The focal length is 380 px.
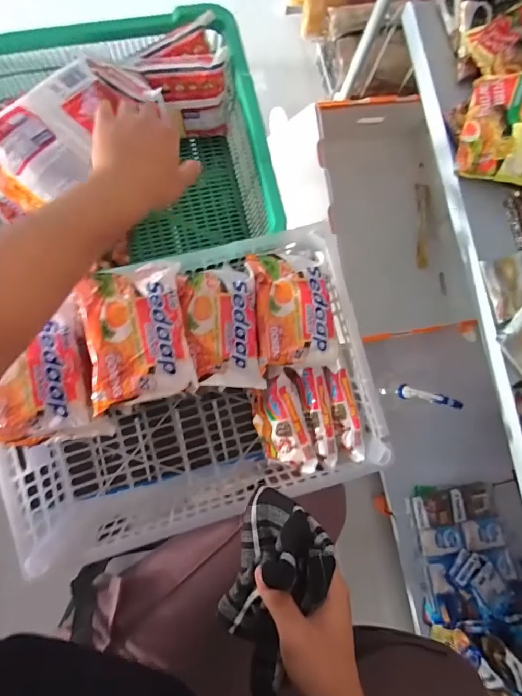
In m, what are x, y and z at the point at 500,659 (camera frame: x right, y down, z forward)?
(0.499, 0.649, 0.782)

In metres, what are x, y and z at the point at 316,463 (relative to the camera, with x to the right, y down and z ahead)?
(0.073, 0.151, 0.492)

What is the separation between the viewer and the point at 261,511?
0.331m

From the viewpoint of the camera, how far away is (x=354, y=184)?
0.935 m

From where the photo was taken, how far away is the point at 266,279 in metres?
0.455

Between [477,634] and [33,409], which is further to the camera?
[477,634]

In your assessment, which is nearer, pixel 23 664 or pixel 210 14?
pixel 23 664

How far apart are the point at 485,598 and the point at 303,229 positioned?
2.877 feet

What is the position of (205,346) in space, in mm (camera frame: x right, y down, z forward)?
(-65, -2, 444)

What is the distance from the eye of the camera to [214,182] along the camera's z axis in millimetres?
602

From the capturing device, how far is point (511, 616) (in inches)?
32.91

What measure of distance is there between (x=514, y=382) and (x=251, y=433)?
37.2 cm

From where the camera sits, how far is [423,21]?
1.846ft

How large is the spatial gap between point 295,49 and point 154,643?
142.3cm

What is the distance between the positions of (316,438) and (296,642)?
0.242m

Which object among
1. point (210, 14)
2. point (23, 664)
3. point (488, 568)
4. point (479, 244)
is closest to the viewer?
point (23, 664)

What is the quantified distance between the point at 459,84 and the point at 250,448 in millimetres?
618

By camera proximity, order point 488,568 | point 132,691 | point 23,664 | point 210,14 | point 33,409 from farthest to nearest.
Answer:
point 488,568, point 210,14, point 33,409, point 132,691, point 23,664

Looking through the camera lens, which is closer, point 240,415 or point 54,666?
point 54,666

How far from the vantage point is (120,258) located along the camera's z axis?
0.548m

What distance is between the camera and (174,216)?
0.582 meters

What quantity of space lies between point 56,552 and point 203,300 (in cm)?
33.7

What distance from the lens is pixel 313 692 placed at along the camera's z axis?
274 mm
